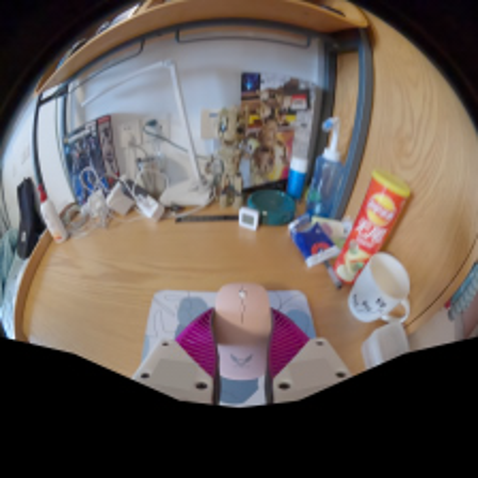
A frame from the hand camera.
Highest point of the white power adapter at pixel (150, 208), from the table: 6.0 cm.
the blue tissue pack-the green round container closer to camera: The blue tissue pack.
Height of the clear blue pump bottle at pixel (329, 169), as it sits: 25.6 cm.
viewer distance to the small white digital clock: 42.3 cm.
